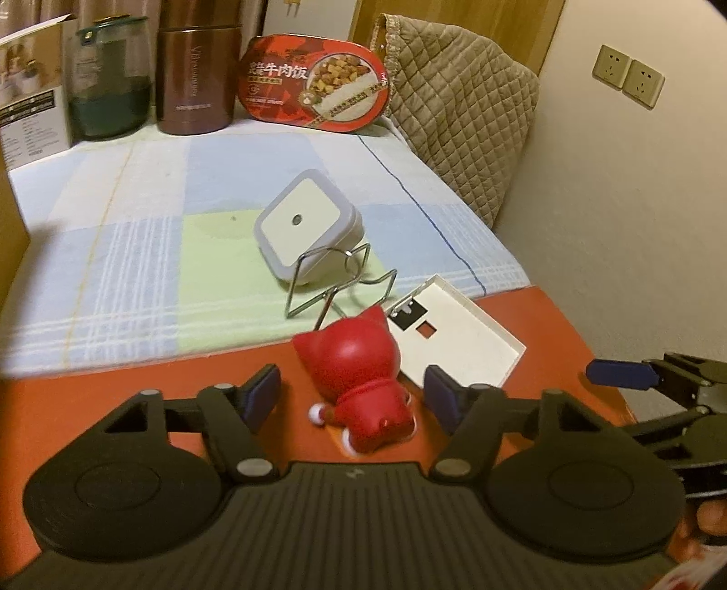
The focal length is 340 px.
(1) Checking: how far is the red figurine at (358, 363) from the cloth at (136, 253) in inches?
Solution: 7.2 inches
(2) What is the distance between the camera and the cloth at (136, 253) in inches?
Solution: 8.3 inches
(3) Find the real distance, not the image one, between pixel (387, 383) and pixel (285, 429). In inches, please.
Solution: 2.2 inches
(4) From where the camera is, is pixel (400, 125) the more distant one compared to the red figurine at (358, 363)?
Solution: yes
(5) What depth would a depth sensor at the camera report for pixel (540, 461) in inches?
Solution: 2.2 inches
